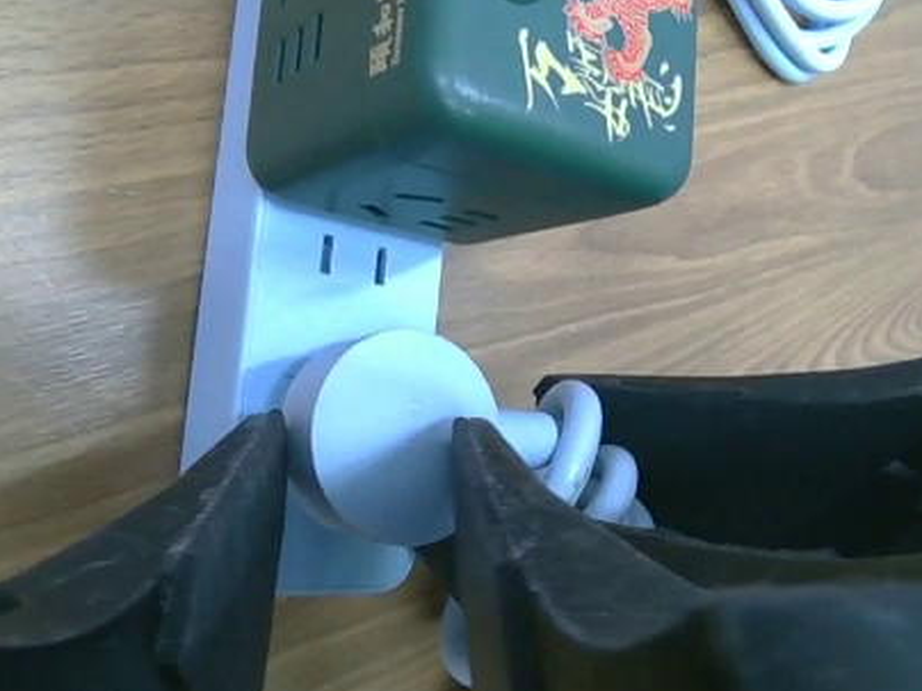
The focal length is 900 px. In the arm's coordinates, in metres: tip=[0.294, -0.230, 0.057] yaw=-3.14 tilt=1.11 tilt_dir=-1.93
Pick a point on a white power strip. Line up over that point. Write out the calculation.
White power strip: at (297, 283)
Where the gripper would land: (368, 434)
Offset right in the image ≈ -0.001 m
Offset up in the image ≈ 0.029 m
Image right, in the arm's axes = (cos(yaw), sin(yaw)) = (cos(-3.14), sin(-3.14)) = (-1.000, -0.002)
Image up, in the arm's axes = (-sin(yaw), cos(yaw)) = (0.002, -1.000)
Move = offset right × image right + offset up × image up = -0.001 × (-1.000, -0.002) + 0.029 × (0.002, -1.000) = (0.001, -0.029) m
Goal = tip + move = (0.294, -0.230) + (0.001, -0.029) = (0.295, -0.259) m
Distance to move = √(0.001² + (-0.029)²) = 0.029 m
Lined up to begin with (within 0.02 m)? 0.029 ≥ 0.02, so no
